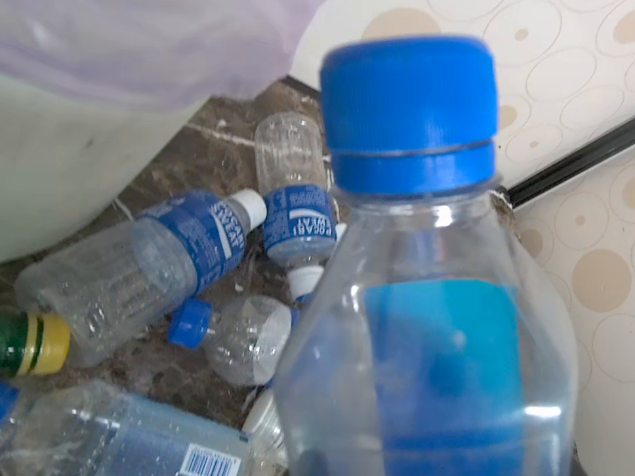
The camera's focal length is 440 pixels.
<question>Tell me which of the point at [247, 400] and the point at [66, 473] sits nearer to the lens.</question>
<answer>The point at [66, 473]</answer>
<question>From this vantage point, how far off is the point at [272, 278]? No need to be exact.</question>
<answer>About 423 mm</answer>
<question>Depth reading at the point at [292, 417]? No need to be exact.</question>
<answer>About 70 mm</answer>
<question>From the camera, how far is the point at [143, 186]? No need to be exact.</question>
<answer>About 391 mm</answer>
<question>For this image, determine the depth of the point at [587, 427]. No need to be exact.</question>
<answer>About 657 mm</answer>
